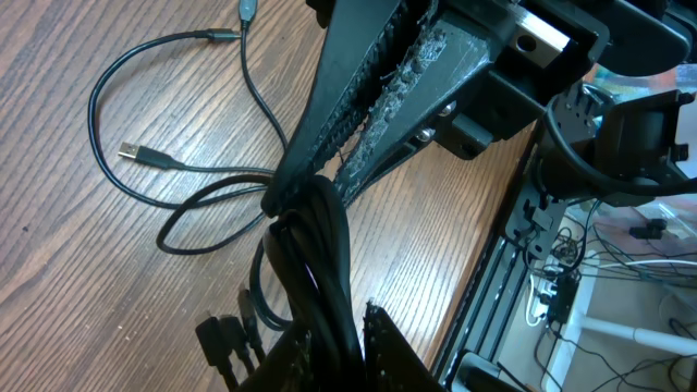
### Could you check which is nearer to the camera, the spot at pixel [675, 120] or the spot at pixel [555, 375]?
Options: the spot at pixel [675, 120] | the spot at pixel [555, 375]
the spot at pixel [675, 120]

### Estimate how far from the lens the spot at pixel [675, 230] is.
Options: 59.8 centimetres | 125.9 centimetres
125.9 centimetres

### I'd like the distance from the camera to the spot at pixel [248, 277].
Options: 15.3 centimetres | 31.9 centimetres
31.9 centimetres

